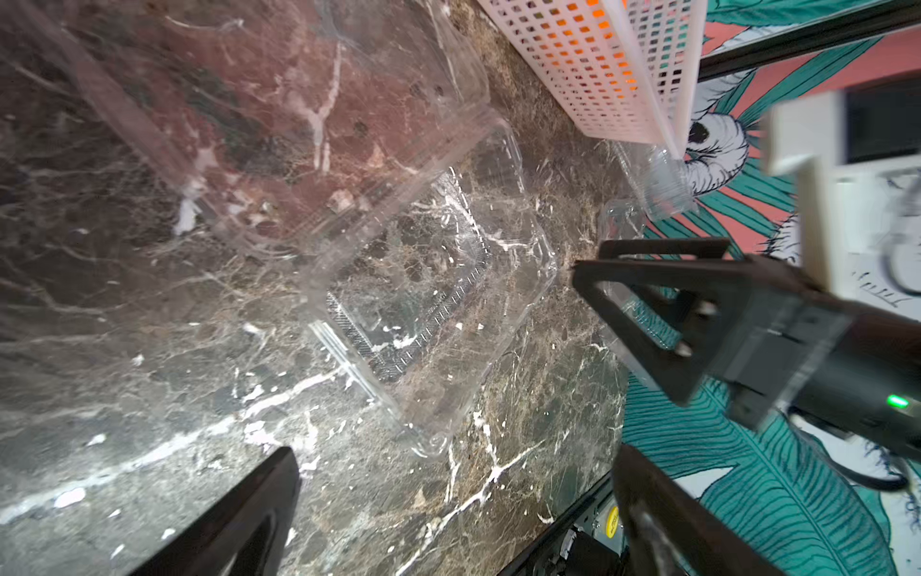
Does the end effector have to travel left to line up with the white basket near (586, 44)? no
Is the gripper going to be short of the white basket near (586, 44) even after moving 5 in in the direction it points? yes
